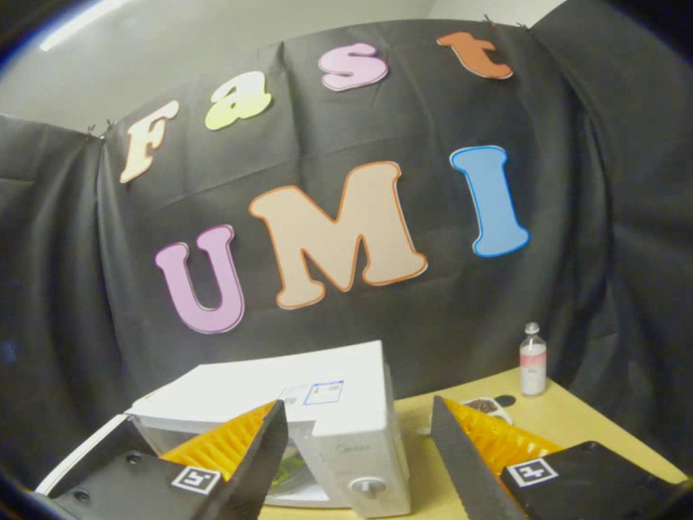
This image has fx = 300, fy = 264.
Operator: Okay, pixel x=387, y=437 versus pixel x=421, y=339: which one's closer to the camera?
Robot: Pixel x=387, y=437
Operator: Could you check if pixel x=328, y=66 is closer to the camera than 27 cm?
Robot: No
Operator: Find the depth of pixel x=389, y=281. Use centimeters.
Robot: 66.3 cm
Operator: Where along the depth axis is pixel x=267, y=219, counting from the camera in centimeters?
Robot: 68.4 cm
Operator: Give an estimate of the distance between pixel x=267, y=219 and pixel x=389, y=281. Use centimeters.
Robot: 34.1 cm
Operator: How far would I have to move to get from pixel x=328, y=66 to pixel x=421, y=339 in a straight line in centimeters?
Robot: 90.6 cm
